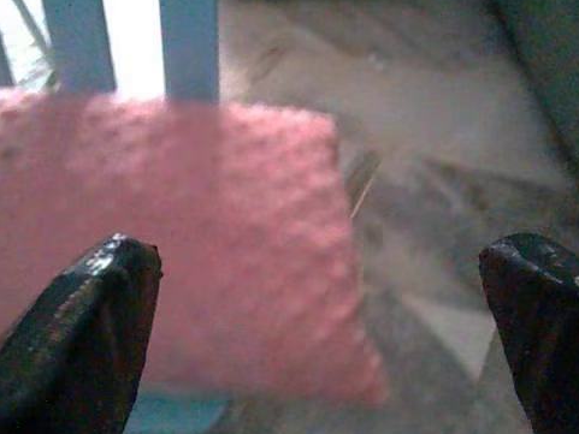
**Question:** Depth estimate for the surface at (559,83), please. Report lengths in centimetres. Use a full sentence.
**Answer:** The surface at (559,83) appears at a camera distance of 83.6 cm.

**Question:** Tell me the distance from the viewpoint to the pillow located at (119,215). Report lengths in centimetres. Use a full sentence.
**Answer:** From the look of it, the pillow located at (119,215) is 29.0 cm from the camera.

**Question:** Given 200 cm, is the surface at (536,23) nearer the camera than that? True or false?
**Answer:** true

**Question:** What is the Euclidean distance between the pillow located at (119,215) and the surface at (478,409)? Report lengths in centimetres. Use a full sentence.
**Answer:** Between the pillow located at (119,215) and the surface at (478,409), the distance is 52.6 cm.

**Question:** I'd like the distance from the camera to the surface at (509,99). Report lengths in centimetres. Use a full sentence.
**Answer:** From the look of it, the surface at (509,99) is 100.1 cm from the camera.

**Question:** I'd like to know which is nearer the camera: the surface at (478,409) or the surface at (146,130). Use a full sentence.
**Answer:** Of the surface at (146,130) and the surface at (478,409), the one nearer the lens is the surface at (146,130).

